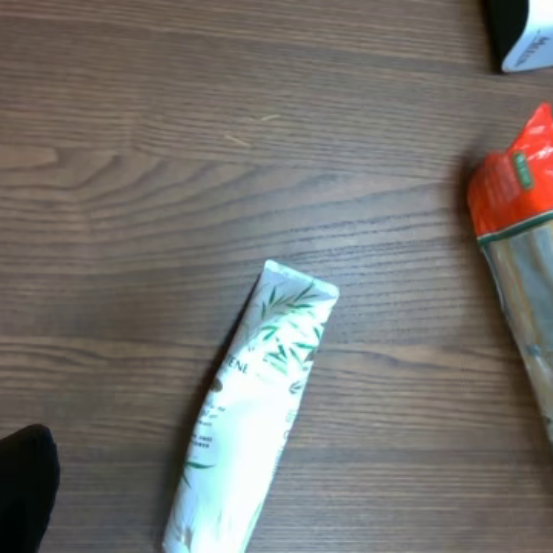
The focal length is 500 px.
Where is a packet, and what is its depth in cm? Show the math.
Position in the image: (248, 413)
Edge pixels: (204, 400), (288, 432)
Span in pixels = sqrt((288 - 204)^2 + (432 - 400)^2) = 90 px
Actual span: about 5.4 cm
Distance = focal length * actual span / span in pixels = 500 * 5.4 / 90 = 30.0 cm
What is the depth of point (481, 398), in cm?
36.1
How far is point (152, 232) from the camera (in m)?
0.330
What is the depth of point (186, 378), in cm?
32.8
